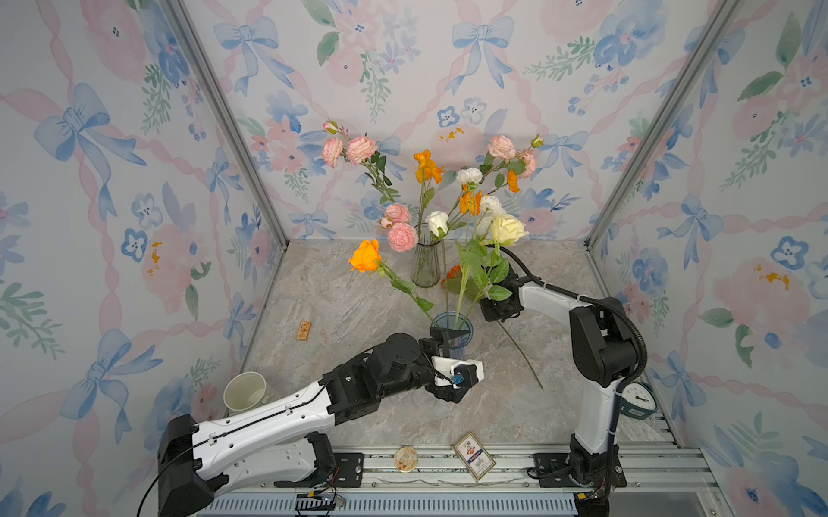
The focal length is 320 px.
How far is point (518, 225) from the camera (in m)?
0.633
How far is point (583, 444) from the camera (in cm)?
65.5
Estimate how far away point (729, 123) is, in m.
0.718
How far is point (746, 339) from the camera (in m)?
0.675
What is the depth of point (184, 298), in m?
0.734
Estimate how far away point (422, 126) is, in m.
0.934
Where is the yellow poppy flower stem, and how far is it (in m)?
(427, 170), 0.863 m
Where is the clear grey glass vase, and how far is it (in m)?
(425, 266), 1.027 m
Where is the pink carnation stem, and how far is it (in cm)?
(403, 236), 77.6 cm
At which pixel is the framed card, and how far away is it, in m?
(471, 450), 0.770 m
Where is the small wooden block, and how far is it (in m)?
(304, 327), 0.987 m
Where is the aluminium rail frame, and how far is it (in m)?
(523, 481), 0.746 m
